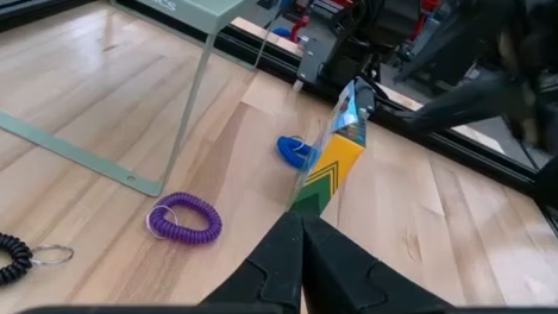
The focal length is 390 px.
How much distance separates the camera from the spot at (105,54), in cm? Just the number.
43.6
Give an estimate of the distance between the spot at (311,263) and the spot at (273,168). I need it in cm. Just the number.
30.9
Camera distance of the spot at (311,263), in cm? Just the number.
8.5
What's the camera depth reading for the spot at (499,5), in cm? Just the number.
27.7
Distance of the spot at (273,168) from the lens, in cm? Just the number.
39.3
